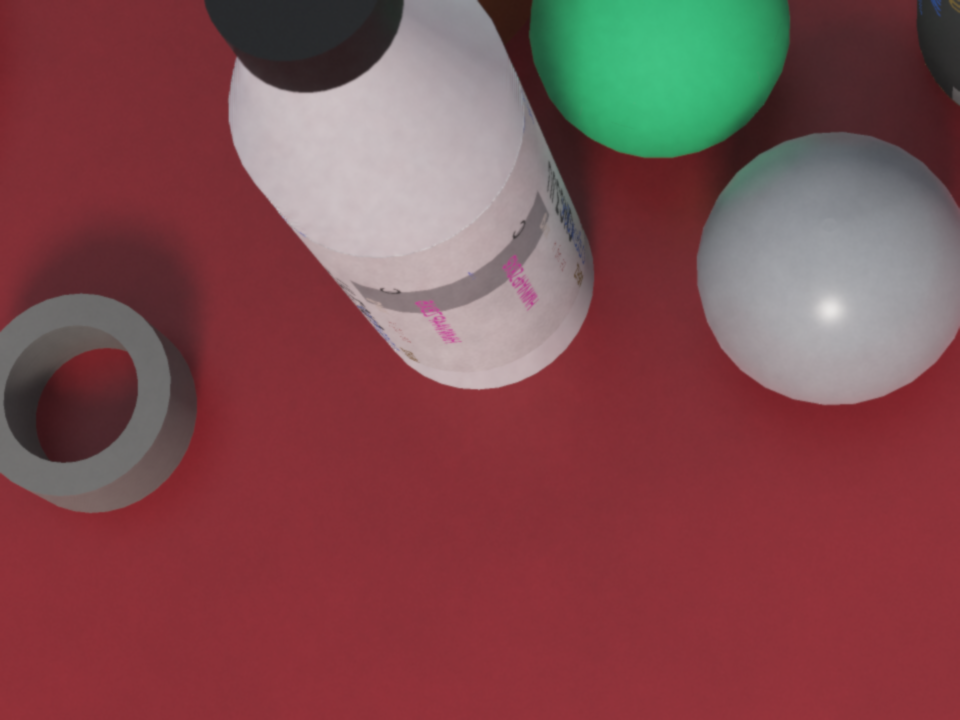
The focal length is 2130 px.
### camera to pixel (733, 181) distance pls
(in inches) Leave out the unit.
17

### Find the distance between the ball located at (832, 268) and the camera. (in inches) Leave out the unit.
16

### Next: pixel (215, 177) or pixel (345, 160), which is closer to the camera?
pixel (345, 160)

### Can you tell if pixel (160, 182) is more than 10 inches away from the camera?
yes

